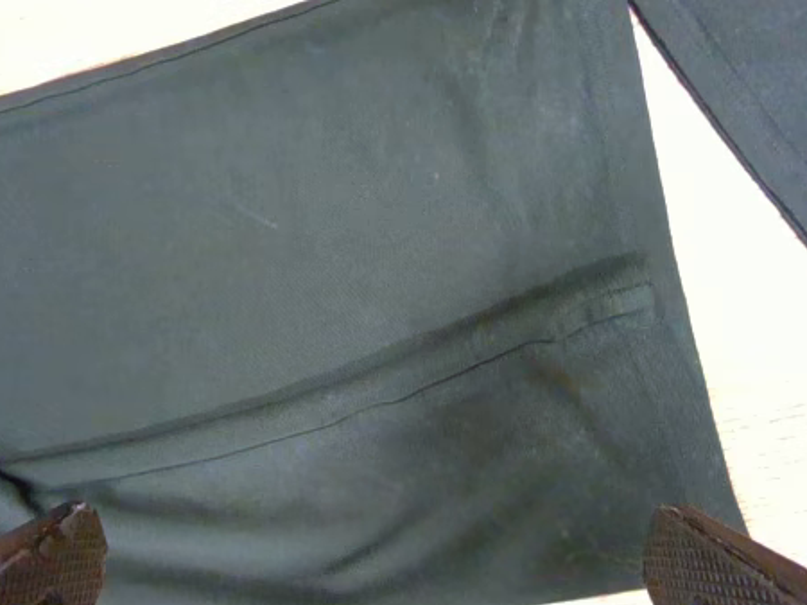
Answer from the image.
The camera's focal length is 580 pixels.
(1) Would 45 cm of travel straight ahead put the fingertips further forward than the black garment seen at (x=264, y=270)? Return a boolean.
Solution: true
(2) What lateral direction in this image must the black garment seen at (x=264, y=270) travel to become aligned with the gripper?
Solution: right
